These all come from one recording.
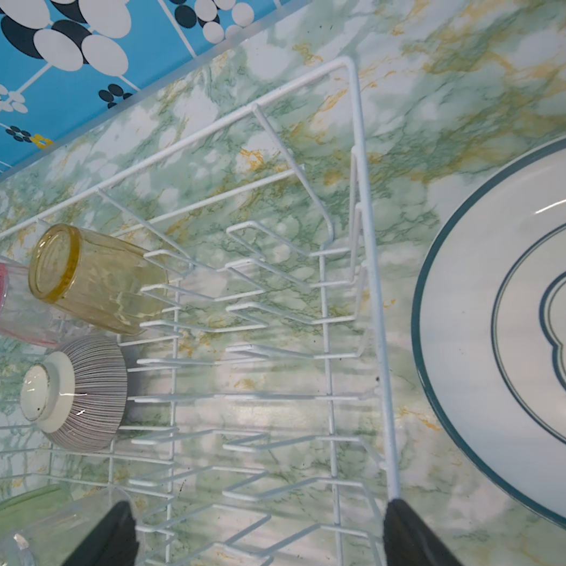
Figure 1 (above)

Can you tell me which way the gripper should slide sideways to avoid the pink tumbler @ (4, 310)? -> right
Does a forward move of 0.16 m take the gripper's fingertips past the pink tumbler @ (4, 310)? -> No.
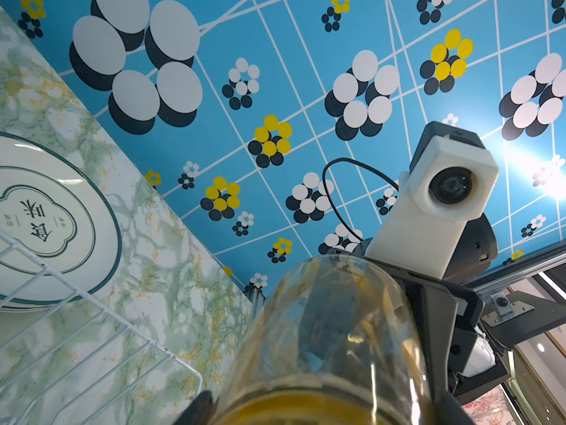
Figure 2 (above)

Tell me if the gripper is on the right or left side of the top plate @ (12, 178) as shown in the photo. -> right
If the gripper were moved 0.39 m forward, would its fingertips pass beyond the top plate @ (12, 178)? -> Yes.
